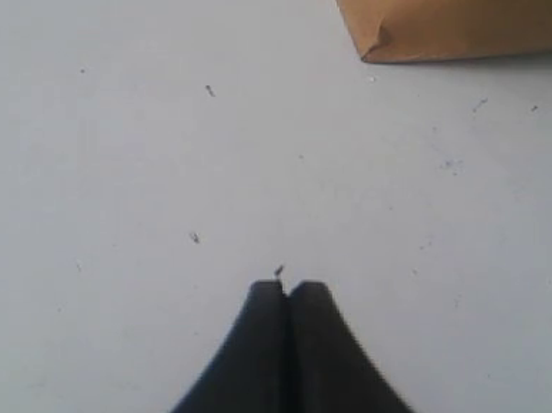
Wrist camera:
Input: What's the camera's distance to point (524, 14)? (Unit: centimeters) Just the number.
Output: 30
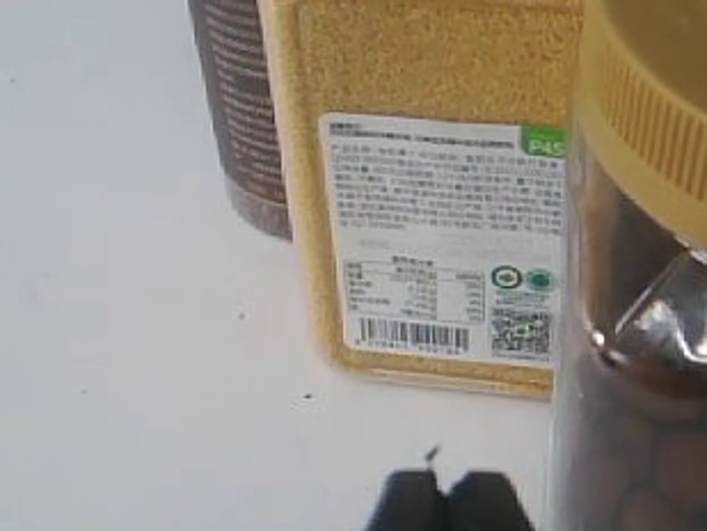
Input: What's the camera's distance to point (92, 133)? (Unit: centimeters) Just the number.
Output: 41
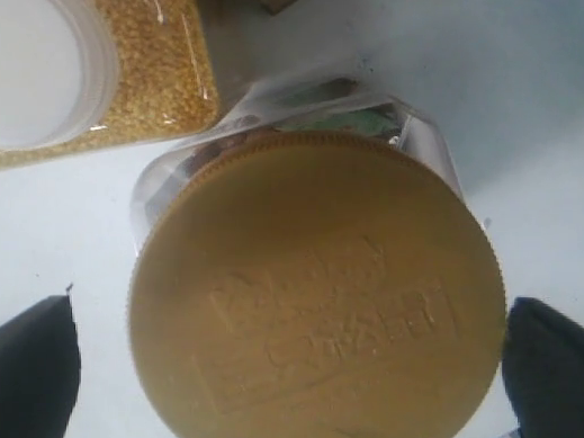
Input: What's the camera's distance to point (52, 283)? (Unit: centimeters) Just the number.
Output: 31
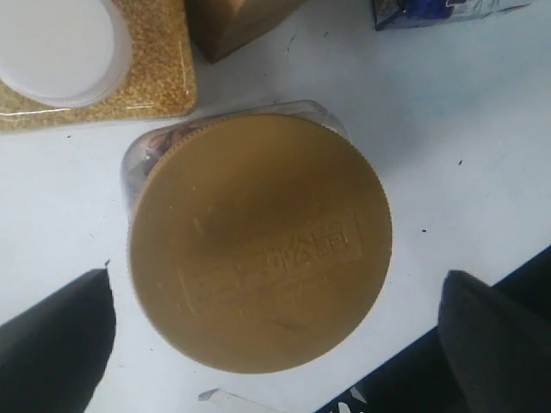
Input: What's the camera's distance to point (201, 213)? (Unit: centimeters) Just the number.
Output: 15
